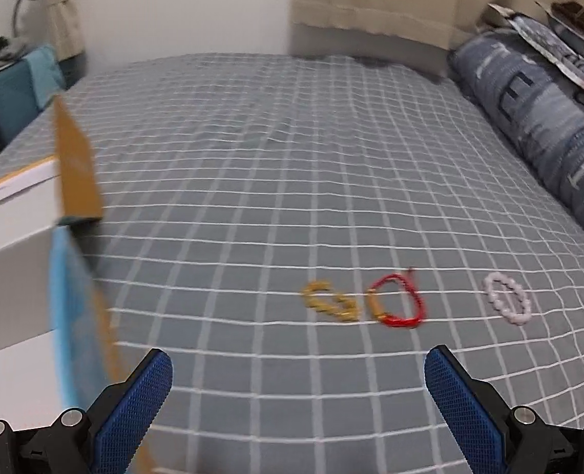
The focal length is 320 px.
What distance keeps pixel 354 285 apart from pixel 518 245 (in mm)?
294

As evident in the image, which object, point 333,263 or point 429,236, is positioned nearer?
point 333,263

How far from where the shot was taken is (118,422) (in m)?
0.06

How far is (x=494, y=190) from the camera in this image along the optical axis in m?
0.52

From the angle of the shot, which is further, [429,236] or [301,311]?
[429,236]

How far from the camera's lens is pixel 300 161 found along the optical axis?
1.762 ft

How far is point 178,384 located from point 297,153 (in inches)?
17.39

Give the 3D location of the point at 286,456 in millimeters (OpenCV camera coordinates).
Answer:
(-5, 165, 196)

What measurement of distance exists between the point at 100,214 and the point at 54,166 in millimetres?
118

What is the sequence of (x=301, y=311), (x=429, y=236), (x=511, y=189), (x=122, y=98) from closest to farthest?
(x=301, y=311) → (x=429, y=236) → (x=511, y=189) → (x=122, y=98)

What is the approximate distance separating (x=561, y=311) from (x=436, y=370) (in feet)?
1.22

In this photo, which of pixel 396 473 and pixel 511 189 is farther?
pixel 511 189

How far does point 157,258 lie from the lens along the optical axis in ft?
1.12

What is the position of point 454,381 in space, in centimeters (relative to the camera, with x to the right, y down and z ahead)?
(5.0, 4.3, 8.0)

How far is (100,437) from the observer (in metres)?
0.06

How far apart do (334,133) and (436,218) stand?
307 millimetres

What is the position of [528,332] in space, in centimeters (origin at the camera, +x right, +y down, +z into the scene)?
(27.8, 10.5, 27.8)

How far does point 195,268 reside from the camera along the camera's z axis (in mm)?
335

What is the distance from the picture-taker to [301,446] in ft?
0.66

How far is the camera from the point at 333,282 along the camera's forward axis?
32.8 centimetres

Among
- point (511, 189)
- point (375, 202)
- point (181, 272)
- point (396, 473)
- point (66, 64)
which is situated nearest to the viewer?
point (396, 473)

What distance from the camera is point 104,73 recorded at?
2.998ft

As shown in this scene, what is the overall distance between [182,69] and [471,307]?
1.02 m
